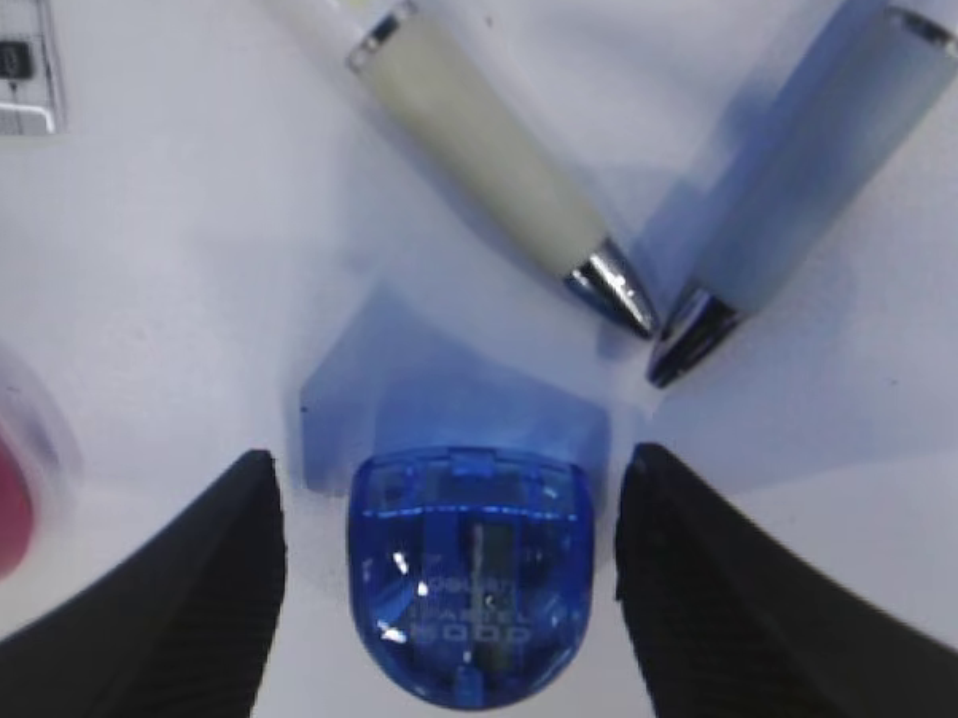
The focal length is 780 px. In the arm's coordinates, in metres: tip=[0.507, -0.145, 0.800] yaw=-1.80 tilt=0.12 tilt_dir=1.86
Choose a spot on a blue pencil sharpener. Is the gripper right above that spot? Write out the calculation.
Blue pencil sharpener: at (471, 567)
Where the gripper would land: (444, 469)
Error right in the picture ≈ 0.006 m
Error up in the picture ≈ -0.007 m
Picture right, in the arm's axes = (cos(yaw), sin(yaw)) = (cos(-1.80), sin(-1.80)) = (-0.227, -0.974)
Picture up, in the arm's axes = (-sin(yaw), cos(yaw)) = (0.974, -0.227)
Move = error right * picture right + error up * picture up = 0.006 * (-0.227, -0.974) + (-0.007) * (0.974, -0.227) = (-0.008, -0.004) m
Goal = tip + move = (0.507, -0.145) + (-0.008, -0.004) = (0.499, -0.149) m
Distance to move = sqrt((-0.008)^2 + (-0.004)^2) = 0.009 m
Lined up (within 0.02 m)? 0.009 < 0.02, so yes
